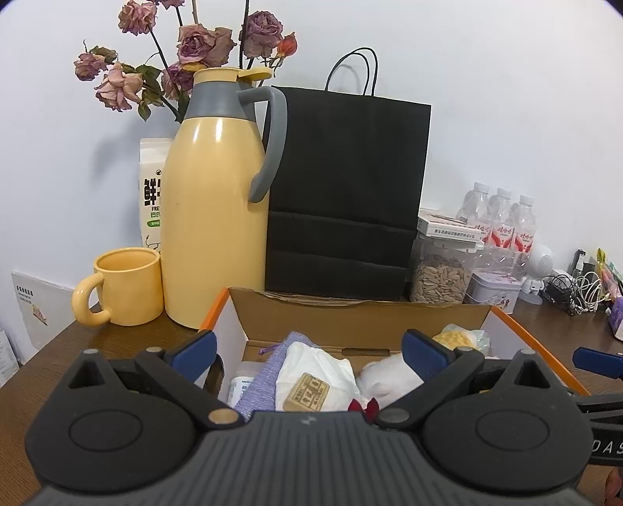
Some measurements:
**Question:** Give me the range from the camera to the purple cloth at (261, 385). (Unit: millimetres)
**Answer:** The distance from the camera to the purple cloth at (261, 385) is 193 millimetres.

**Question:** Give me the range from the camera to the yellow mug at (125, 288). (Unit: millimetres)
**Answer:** The distance from the camera to the yellow mug at (125, 288) is 299 millimetres.

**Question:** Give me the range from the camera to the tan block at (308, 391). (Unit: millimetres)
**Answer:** The distance from the camera to the tan block at (308, 391) is 179 millimetres.

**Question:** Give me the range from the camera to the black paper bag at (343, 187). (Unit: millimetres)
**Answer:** The distance from the camera to the black paper bag at (343, 187) is 433 millimetres.

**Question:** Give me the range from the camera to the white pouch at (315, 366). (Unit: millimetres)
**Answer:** The distance from the camera to the white pouch at (315, 366) is 220 millimetres.

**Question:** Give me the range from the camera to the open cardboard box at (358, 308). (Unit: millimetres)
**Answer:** The distance from the camera to the open cardboard box at (358, 308) is 311 millimetres.

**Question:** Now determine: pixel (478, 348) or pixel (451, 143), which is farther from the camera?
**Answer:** Between pixel (451, 143) and pixel (478, 348), the one that lies farther from the camera is pixel (451, 143).

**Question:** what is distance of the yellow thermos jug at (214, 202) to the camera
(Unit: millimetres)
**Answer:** From where the picture was taken, the yellow thermos jug at (214, 202) is about 296 millimetres away.

